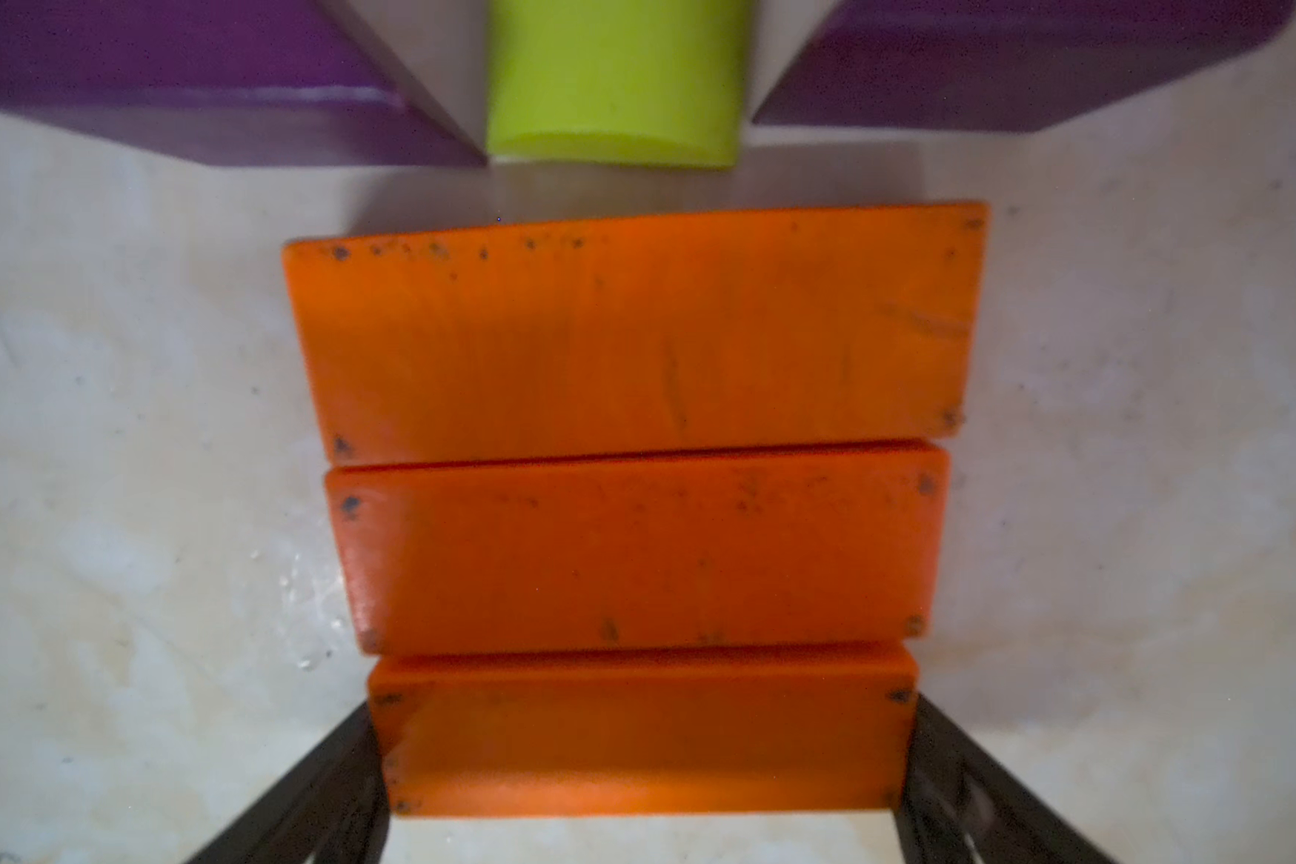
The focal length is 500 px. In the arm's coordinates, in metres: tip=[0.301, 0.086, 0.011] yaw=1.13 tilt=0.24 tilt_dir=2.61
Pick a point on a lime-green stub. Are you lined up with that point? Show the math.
Lime-green stub: at (614, 76)
Going straight down, the gripper lands at: (629, 724)
Offset right in the image ≈ -0.002 m
Offset up in the image ≈ 0.095 m
Image right, in the arm's axes = (cos(yaw), sin(yaw)) = (cos(1.13), sin(1.13)) = (0.427, 0.904)
Image up, in the arm's axes = (-sin(yaw), cos(yaw)) = (-0.904, 0.427)
Move = offset right × image right + offset up × image up = -0.002 × (0.427, 0.904) + 0.095 × (-0.904, 0.427) = (-0.087, 0.039) m
Target = tip + move = (0.301, 0.086) + (-0.087, 0.039) = (0.214, 0.125) m
Length of the move = √((-0.087)² + 0.039²) = 0.095 m
Lined up (within 0.02 m)? 0.095 ≥ 0.02, so no
